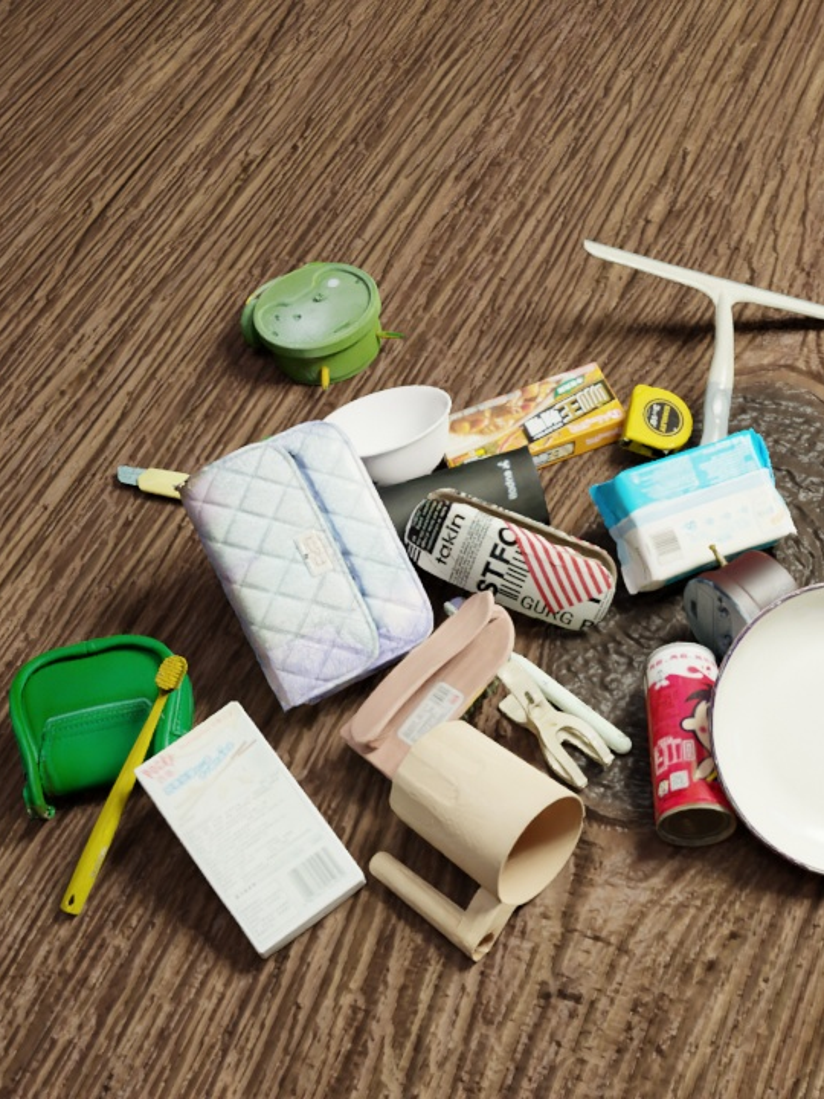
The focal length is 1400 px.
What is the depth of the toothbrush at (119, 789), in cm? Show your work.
Edge pixels: (180, 656), (66, 913)
True size across the line of sight ≈ 19.5 cm
Size in pixels = sqrt((180 - 66)^2 + (913 - 656)^2) = 281 px
Distance = focal length * true size / size in pixels = 1400 * 19.5 / 281 = 97.2 cm
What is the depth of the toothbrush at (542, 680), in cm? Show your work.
Edge pixels: (445, 603), (629, 752)
True size across the line of sight ≈ 17.4 cm
Size in pixels = sqrt((629 - 445)^2 + (752 - 603)^2) = 237 px
Distance = focal length * true size / size in pixels = 1400 * 17.4 / 237 = 102.8 cm
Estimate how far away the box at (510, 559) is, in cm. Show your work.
Edge pixels: (408, 521), (613, 600)
True size across the line of sight ≈ 16.7 cm
Size in pixels = sqrt((613 - 408)^2 + (600 - 521)^2) = 220 px
Distance = focal length * true size / size in pixels = 1400 * 16.7 / 220 = 106.3 cm
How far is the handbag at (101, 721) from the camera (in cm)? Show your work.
Edge pixels: (21, 763), (187, 676)
True size across the line of sight ≈ 13.7 cm
Size in pixels = sqrt((187 - 21)^2 + (763 - 676)^2) = 187 px
Distance = focal length * true size / size in pixels = 1400 * 13.7 / 187 = 102.6 cm
